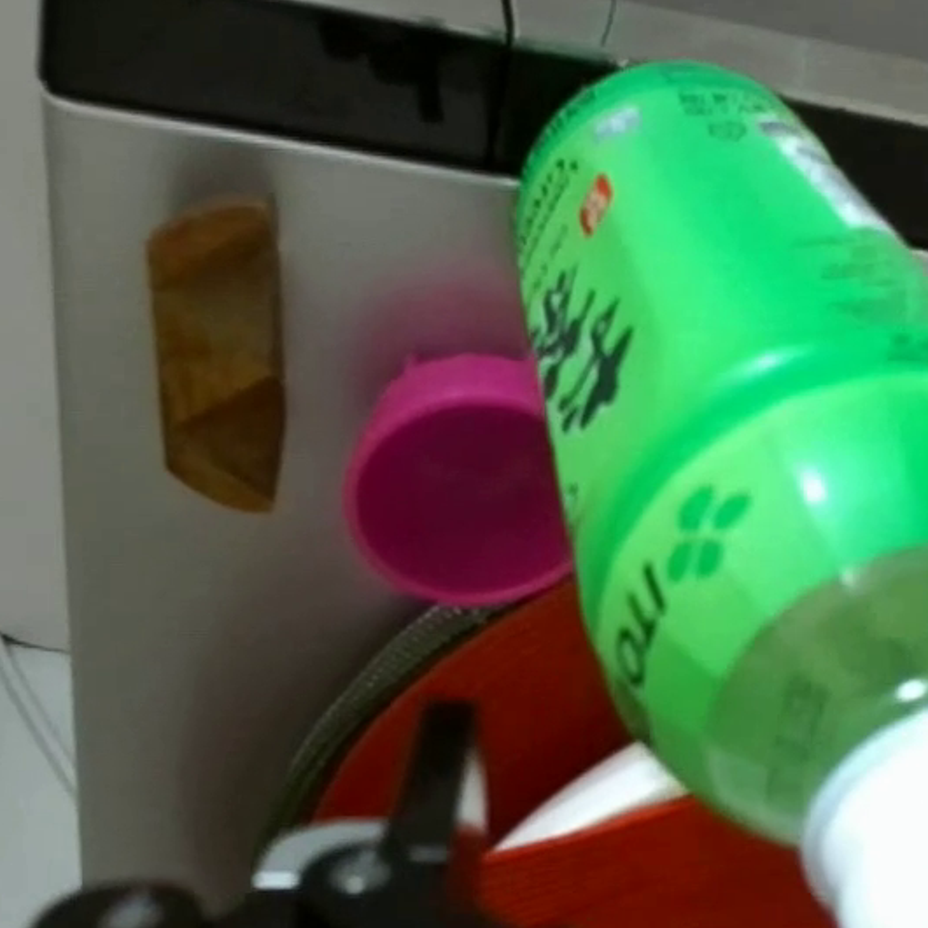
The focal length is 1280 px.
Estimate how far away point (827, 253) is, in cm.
16.9
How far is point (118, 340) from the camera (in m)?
0.28
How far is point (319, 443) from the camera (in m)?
0.30
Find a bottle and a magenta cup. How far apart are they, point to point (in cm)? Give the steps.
Bottle: pixel (813, 424), depth ≈ 14.0 cm
Magenta cup: pixel (456, 478), depth ≈ 28.1 cm
Gap in the image plane ≈ 5.4 cm
Depth gap = 28.1 - 14.0 = 14.1 cm
Distance = √(gap in the image plane² + depth gap²) = √(5.4² + 14.1²) = 15.1 cm
